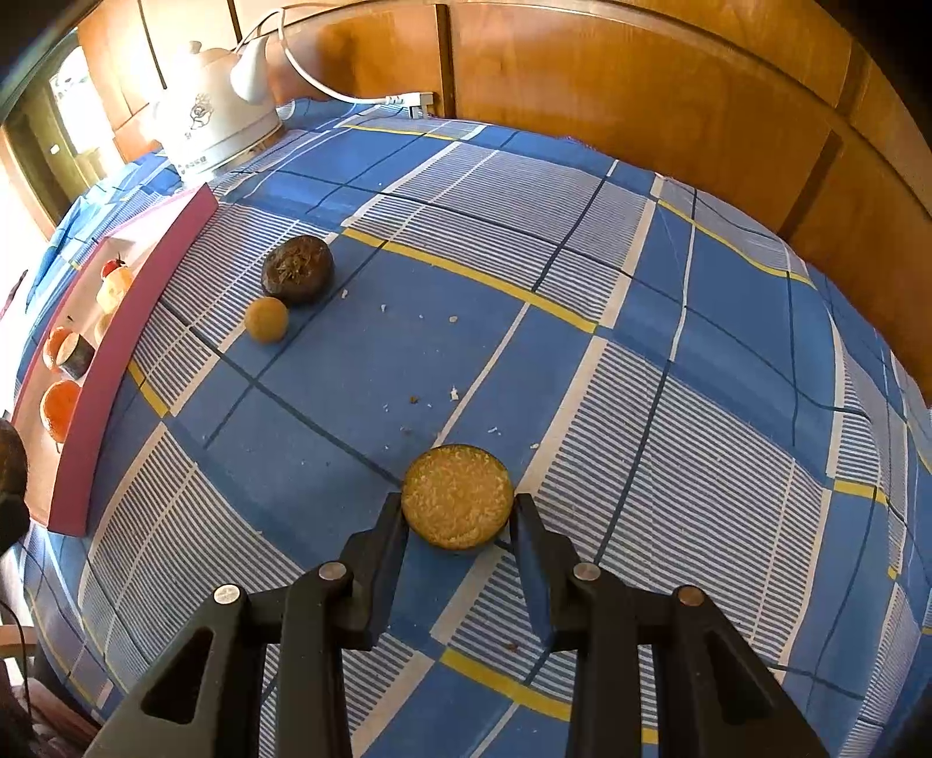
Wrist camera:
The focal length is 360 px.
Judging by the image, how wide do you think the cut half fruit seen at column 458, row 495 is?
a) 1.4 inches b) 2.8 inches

a) 1.4 inches

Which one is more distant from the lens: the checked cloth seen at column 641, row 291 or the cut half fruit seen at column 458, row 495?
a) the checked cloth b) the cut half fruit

a) the checked cloth

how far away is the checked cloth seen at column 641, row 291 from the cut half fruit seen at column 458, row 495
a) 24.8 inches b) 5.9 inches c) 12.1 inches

b) 5.9 inches

